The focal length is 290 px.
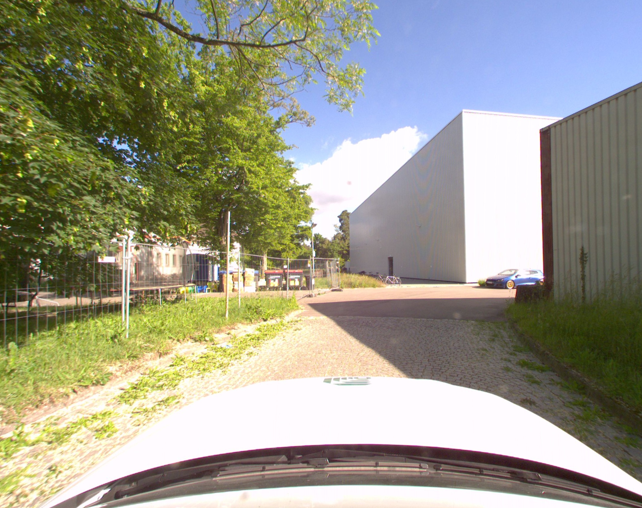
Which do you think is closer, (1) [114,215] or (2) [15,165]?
(2) [15,165]

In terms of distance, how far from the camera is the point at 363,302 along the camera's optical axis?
11.9 m

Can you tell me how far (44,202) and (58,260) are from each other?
13.8ft

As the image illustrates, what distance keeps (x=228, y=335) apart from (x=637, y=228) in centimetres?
969

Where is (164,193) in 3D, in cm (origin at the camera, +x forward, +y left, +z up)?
(665, 331, 126)

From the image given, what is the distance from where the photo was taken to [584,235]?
741 cm

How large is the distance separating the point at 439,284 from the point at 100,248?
23.6 m

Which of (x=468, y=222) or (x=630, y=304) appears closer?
(x=630, y=304)

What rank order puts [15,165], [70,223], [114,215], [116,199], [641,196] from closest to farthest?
[15,165]
[70,223]
[114,215]
[116,199]
[641,196]

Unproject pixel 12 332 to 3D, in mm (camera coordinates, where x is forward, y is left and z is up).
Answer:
(6963, 6740, -1727)

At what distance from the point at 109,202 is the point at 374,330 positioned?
571 centimetres

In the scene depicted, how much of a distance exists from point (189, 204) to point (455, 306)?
361 inches

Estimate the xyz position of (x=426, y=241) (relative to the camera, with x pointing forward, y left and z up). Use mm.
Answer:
(30781, -11483, 1254)

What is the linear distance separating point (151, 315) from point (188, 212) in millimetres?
3605

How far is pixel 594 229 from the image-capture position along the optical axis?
716cm

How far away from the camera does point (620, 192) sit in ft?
21.5

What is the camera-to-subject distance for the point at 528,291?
8.67 m

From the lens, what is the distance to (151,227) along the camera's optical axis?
21.8ft

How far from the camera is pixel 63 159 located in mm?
2955

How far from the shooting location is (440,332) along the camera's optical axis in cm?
647

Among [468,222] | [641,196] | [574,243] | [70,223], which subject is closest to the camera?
[70,223]

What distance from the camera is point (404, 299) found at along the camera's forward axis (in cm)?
1260

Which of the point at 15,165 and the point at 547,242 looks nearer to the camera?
the point at 15,165
